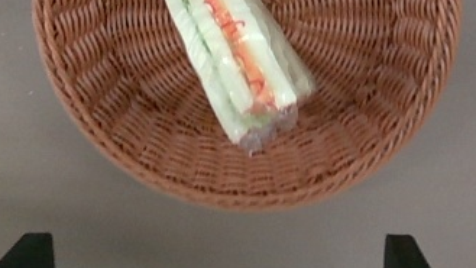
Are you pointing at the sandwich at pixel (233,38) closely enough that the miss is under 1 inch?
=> No
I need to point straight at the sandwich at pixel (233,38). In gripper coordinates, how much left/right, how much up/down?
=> 0.6 centimeters left / 3.6 centimeters up
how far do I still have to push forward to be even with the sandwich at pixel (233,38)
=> 19.0 centimeters
